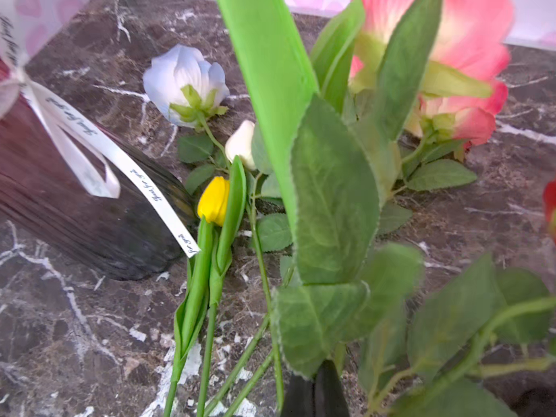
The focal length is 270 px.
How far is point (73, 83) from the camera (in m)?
0.40
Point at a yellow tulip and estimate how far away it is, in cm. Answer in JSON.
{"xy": [211, 208], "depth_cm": 24.7}
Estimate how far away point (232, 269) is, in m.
0.26
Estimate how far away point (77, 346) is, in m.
0.25
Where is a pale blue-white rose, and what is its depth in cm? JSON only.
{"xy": [184, 82], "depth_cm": 27.8}
